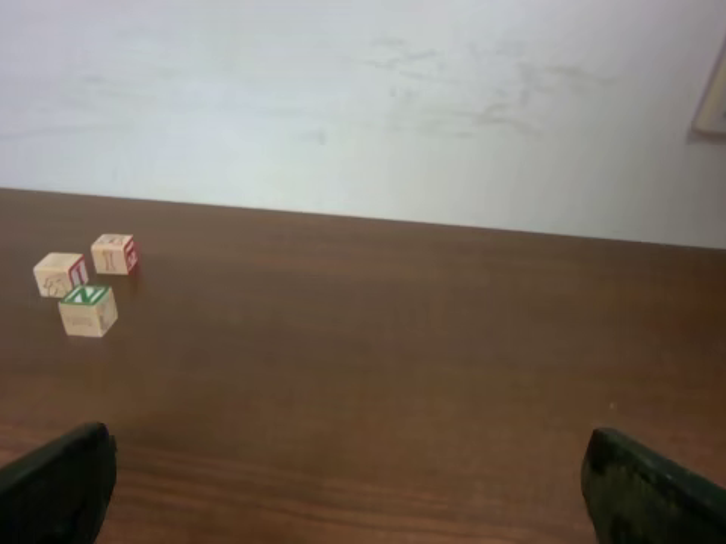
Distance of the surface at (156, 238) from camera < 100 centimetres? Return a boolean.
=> True
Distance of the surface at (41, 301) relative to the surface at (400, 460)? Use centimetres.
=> 34.0 centimetres
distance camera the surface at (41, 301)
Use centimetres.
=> 42.1 centimetres
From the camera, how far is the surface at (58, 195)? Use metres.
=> 0.628 metres
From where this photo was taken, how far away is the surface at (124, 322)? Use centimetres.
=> 40.4 centimetres
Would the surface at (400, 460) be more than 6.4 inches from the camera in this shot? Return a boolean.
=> True
